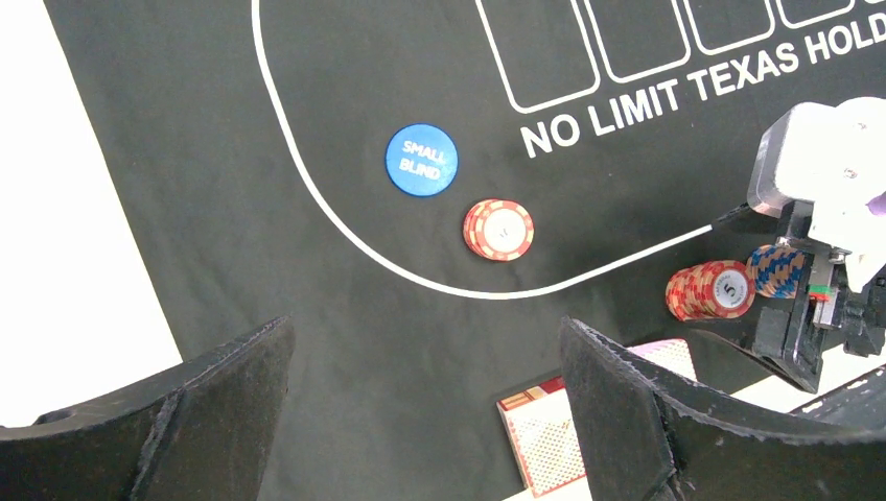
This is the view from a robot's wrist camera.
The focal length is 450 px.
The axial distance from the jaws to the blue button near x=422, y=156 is 17.0 cm.
